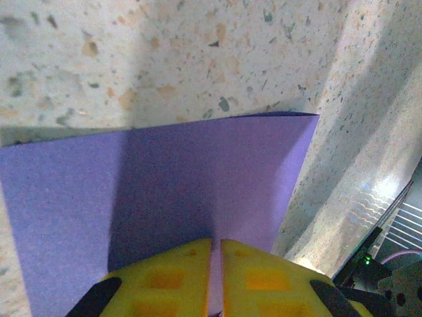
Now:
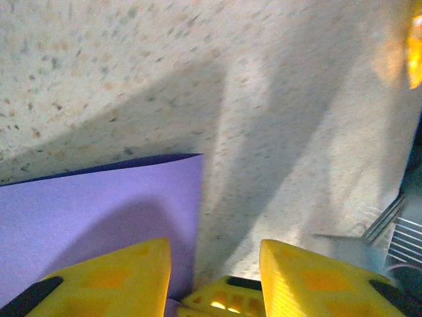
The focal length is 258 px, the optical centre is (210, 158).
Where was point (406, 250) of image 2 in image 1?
[406, 235]
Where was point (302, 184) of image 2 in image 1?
[361, 167]
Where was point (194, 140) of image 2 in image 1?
[296, 99]
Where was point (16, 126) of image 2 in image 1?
[49, 18]
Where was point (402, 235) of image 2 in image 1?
[404, 220]
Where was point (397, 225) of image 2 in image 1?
[400, 210]
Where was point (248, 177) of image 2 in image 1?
[326, 157]
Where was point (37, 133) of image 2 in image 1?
[92, 45]
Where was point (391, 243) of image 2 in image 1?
[392, 227]
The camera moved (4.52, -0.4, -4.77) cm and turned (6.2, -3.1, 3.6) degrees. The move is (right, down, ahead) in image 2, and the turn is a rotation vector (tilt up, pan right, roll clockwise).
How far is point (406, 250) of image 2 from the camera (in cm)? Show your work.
Match in image 1: (406, 235)
Lens distortion: small
Corrected for the turn = (406, 235) rotated by (-6.2, 3.1, -3.6) degrees = (443, 257)
Disparity in x = 443 - 406 = 37 px
Pixels from centre = 443 - 210 = 233 px
Depth = (focal length * move right - pixels from centre * move ahead) / disparity = (258 * 4.52 - 233 * (-4.77)) / 37 = (1166.16 - (-1111.41)) / 37 = 2277.57 / 37 = 61.6 cm
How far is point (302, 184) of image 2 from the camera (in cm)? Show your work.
Match in image 1: (361, 167)
Lens distortion: small
Corrected for the turn = (361, 167) rotated by (-6.2, 3.1, -3.6) degrees = (383, 186)
Disparity in x = 383 - 302 = 81 px
Pixels from centre = 383 - 210 = 173 px
Depth = (focal length * move right - pixels from centre * move ahead) / disparity = (258 * 4.52 - 173 * (-4.77)) / 81 = (1166.16 - (-825.21)) / 81 = 1991.37 / 81 = 24.6 cm
